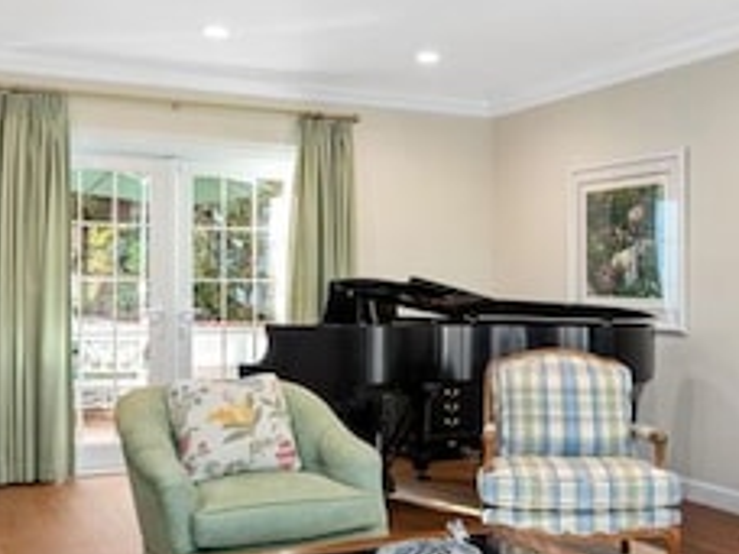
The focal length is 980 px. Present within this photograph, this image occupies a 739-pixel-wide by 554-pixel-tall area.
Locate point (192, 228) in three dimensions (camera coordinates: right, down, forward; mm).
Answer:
(-1144, -314, 6552)

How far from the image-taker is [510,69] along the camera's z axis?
20.5 ft

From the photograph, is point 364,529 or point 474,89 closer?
point 364,529

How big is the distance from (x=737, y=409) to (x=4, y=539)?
3.70m

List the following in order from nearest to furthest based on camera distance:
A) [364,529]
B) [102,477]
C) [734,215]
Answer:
1. [364,529]
2. [734,215]
3. [102,477]

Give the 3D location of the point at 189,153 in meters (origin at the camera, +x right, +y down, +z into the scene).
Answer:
(-1.15, -0.80, 6.50)

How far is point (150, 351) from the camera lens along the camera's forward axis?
646 cm

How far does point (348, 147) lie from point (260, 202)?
70 cm

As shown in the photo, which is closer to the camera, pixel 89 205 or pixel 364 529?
pixel 364 529

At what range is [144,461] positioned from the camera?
3.34 m

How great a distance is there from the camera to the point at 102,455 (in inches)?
246

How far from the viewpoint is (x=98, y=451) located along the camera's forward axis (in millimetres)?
6253

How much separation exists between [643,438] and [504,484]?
0.76m

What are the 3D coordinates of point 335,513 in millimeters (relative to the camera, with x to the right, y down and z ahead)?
(-108, 806, 3333)

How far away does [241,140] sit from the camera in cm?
650

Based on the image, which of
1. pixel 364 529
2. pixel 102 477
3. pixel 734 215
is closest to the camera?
pixel 364 529

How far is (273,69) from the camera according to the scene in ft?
20.6

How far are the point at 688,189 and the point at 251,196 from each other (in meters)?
2.88

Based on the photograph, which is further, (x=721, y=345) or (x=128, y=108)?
(x=128, y=108)

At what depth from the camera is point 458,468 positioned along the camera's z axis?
619cm

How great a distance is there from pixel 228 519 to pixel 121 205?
3628mm

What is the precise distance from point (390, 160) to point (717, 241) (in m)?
2.52

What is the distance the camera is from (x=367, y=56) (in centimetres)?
593
